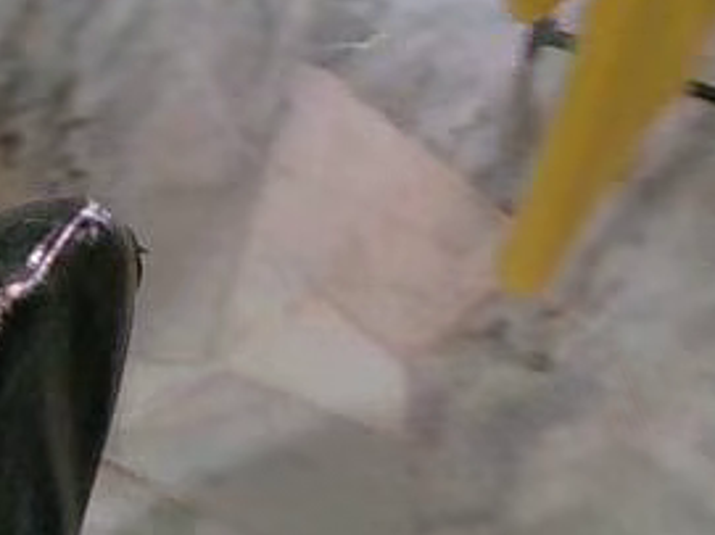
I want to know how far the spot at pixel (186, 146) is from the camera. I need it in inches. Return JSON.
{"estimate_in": 39.5}

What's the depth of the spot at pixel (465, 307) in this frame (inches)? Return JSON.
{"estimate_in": 37.1}

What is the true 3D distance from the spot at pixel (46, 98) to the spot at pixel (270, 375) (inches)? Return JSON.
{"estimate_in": 14.3}

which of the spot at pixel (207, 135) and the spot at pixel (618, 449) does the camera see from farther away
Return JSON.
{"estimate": "spot at pixel (207, 135)"}

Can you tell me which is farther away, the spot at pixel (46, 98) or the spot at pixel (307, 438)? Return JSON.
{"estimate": "spot at pixel (46, 98)"}

